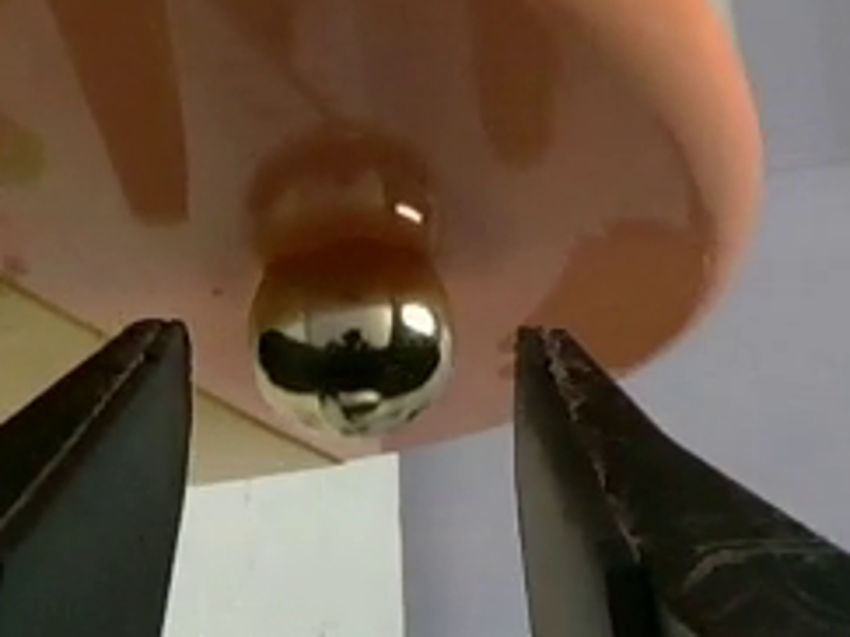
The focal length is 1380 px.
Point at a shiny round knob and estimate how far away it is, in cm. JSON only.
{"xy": [348, 316], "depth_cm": 14.7}
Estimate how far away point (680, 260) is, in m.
0.16
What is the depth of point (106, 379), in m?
0.12
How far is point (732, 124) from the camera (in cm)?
13.6
